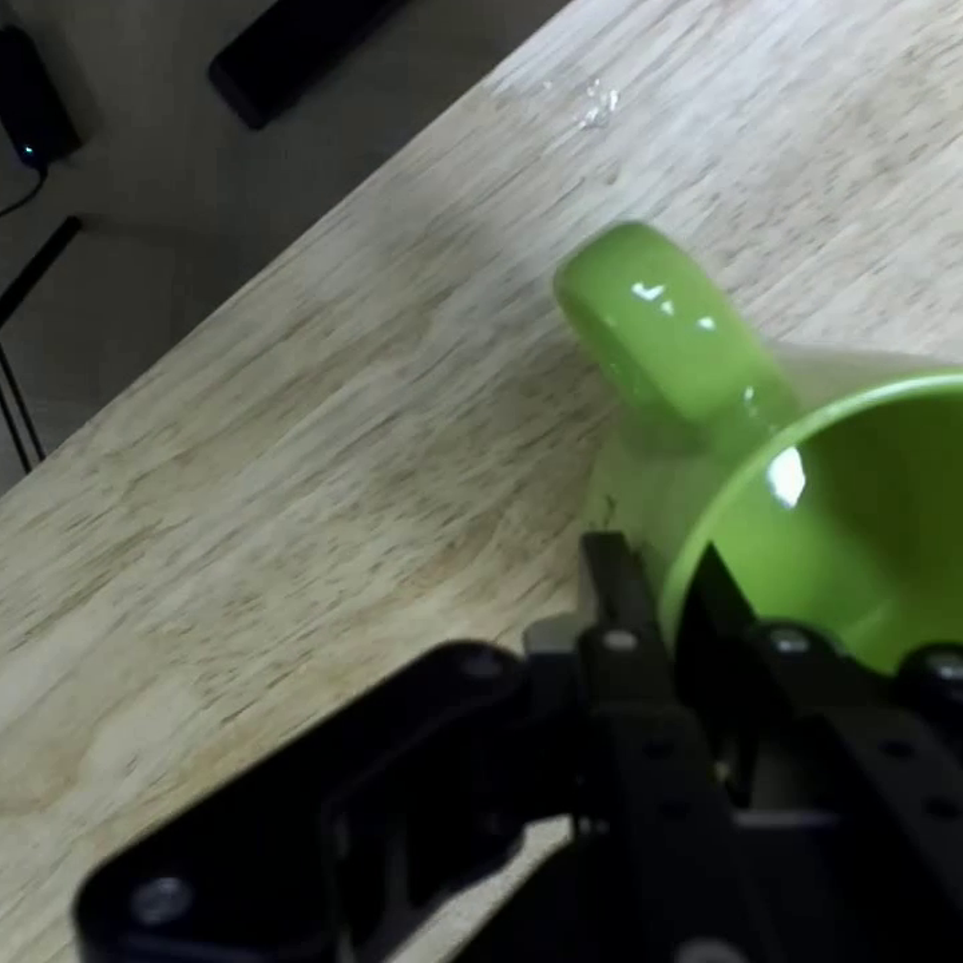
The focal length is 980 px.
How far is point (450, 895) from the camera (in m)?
0.115
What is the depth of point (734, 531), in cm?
24.7
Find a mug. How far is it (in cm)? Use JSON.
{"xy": [931, 503], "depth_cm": 22.9}
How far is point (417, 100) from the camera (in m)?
0.925
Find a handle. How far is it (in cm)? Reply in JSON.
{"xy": [669, 343], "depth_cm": 17.5}
